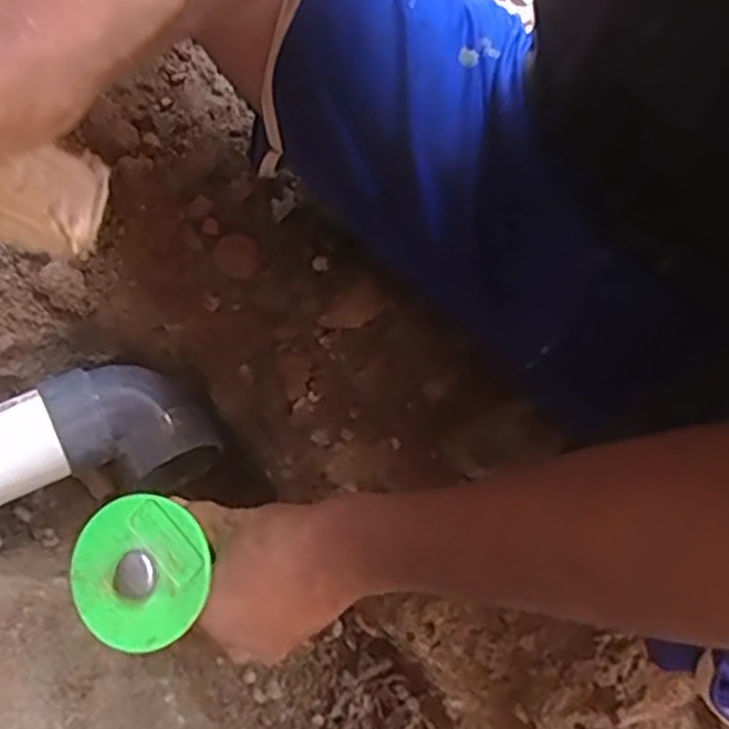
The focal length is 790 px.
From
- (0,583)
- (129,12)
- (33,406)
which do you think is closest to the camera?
(129,12)

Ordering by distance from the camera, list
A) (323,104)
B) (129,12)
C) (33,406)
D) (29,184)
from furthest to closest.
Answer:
(33,406) → (323,104) → (29,184) → (129,12)

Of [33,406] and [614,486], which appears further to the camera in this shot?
[33,406]

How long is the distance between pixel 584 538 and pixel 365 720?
38.1 cm

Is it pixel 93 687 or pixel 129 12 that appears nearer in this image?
pixel 129 12

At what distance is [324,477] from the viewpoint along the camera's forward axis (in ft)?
1.943

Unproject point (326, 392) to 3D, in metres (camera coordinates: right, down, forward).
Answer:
(-0.030, 0.020, 0.602)

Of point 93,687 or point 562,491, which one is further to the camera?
point 93,687

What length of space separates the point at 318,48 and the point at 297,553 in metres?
0.306

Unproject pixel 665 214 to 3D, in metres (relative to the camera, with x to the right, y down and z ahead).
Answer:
(0.142, -0.073, 0.386)

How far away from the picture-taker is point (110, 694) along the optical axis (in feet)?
1.699

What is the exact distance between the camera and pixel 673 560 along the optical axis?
33.1 cm

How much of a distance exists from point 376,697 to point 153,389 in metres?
0.305

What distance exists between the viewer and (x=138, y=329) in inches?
26.37

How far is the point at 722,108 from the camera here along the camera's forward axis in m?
0.357

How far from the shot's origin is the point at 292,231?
2.111ft

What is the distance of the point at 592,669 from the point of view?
539 millimetres

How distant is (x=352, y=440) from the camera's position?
592 mm

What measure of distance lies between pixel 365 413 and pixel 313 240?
15.1cm

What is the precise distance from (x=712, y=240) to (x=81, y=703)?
0.447 m

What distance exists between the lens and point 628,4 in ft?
1.180

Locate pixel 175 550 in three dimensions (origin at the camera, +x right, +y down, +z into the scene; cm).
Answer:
(-10.0, 9.6, 41.3)

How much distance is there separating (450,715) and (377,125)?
448mm
